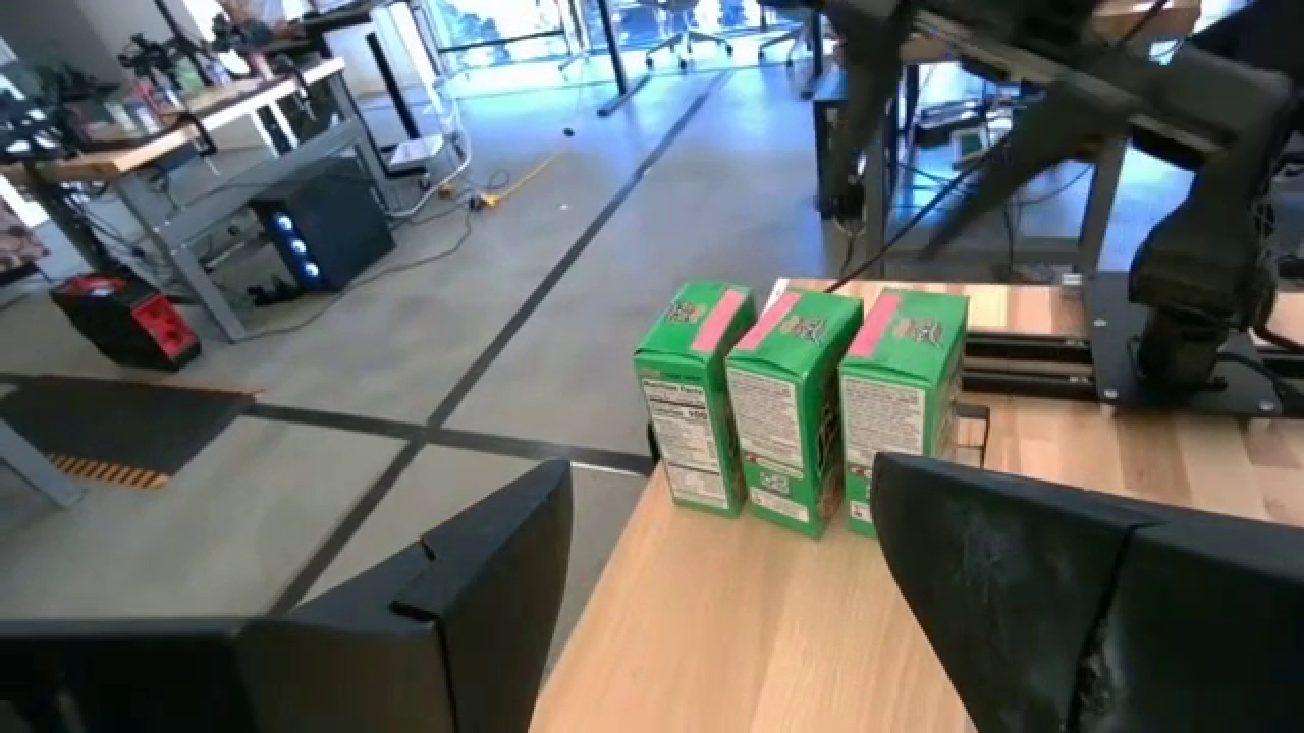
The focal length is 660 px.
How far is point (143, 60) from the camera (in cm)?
308.9
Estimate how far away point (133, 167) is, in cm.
250.1
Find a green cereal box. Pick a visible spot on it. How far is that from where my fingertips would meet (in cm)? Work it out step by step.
Where the fingertips would meet: at (719, 488), depth ~ 11.0 cm
Green cereal box: at (785, 355), depth ~ 31.7 cm
Forward = object depth - fingertip depth = 31.7 - 11.0 = 20.7 cm
Right of the fingertips ~ 5.1 cm
Down from the fingertips ~ -2.7 cm
Distance = sqrt(forward**2 + right**2 + down**2) = sqrt(20.7**2 + 5.1**2 + (-2.7)**2) = 21.5 cm
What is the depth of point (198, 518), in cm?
204.4
